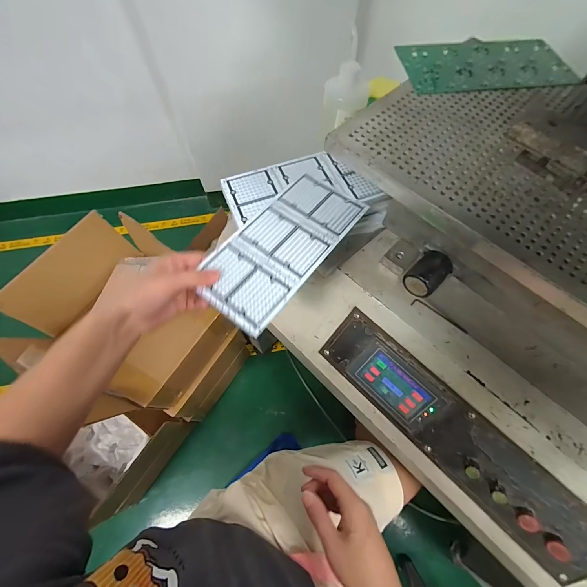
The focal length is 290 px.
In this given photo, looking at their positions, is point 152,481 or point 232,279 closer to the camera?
point 232,279

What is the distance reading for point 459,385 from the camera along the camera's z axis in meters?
0.402

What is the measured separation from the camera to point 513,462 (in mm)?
382

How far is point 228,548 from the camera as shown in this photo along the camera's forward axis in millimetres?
330

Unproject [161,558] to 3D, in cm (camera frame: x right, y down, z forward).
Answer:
(-10.8, 21.7, 23.5)

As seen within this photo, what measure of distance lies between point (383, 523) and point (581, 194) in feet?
1.795

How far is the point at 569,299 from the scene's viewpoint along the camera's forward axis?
0.239 meters

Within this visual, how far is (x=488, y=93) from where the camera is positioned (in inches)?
14.19

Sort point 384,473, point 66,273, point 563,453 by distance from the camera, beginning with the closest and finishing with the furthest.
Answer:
point 563,453, point 384,473, point 66,273

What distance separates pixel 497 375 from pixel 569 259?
0.681 feet

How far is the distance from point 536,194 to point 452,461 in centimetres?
36.7

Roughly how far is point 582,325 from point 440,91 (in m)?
0.311

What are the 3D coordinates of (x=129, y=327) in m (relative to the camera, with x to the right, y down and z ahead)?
(-0.183, 0.038, 0.320)

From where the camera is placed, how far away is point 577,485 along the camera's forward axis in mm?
354

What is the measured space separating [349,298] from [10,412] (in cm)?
42.2

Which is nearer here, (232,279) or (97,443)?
(232,279)

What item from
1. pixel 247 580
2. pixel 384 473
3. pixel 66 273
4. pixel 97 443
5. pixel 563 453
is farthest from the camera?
pixel 97 443

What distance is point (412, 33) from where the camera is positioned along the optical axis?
93.5cm

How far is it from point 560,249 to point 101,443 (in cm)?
113.3

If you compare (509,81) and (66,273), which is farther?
(66,273)

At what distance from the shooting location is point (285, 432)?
1014mm

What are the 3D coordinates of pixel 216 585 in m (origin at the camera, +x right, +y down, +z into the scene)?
(-0.071, 0.266, 0.262)

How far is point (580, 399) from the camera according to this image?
0.360 m
